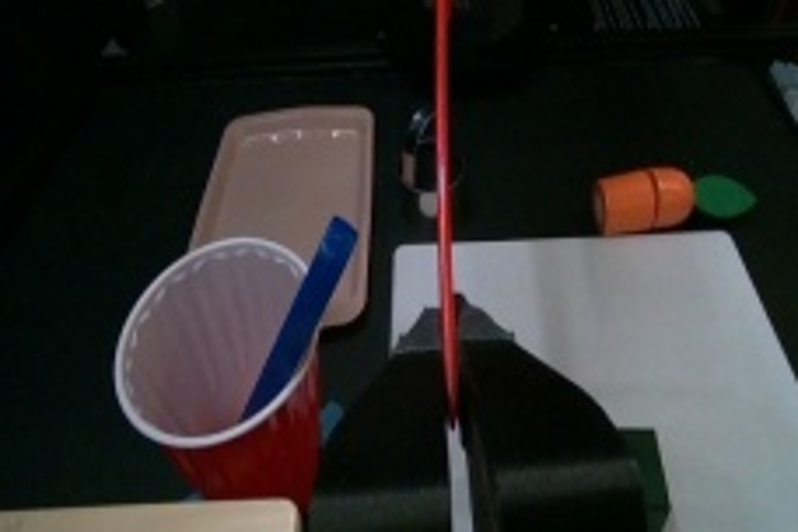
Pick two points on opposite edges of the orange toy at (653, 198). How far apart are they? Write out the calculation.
Physical span ≈ 7.2 cm
Opposite edges: (597, 207), (694, 193)
Apparent span = sqrt((694 - 597)^2 + (207 - 193)^2) = 98 px
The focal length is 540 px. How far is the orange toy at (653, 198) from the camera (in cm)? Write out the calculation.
Depth = focal length * physical span / apparent span = 540 * 7.2 / 98 = 39.7 cm
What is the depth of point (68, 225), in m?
0.439
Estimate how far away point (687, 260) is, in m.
0.380
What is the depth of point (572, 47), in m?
0.562
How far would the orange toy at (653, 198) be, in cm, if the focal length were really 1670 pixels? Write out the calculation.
Depth = focal length * physical span / apparent span = 1670 * 7.2 / 98 = 122.7 cm
